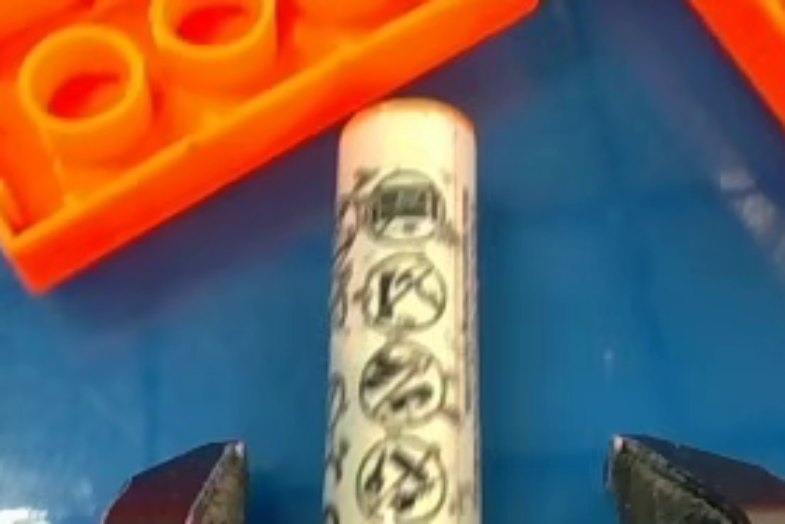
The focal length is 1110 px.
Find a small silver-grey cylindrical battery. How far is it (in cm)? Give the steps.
Location: (405, 474)
Opposite edges: (332, 350), (475, 350)
Size in the image = 475 - 332 = 143 px
True size ≈ 1.4 cm
Depth = focal length · true size / size in the image = 1110 · 1.4 / 143 = 10.9 cm
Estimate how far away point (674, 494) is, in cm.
8.7
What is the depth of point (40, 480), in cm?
11.5
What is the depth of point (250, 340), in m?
0.120
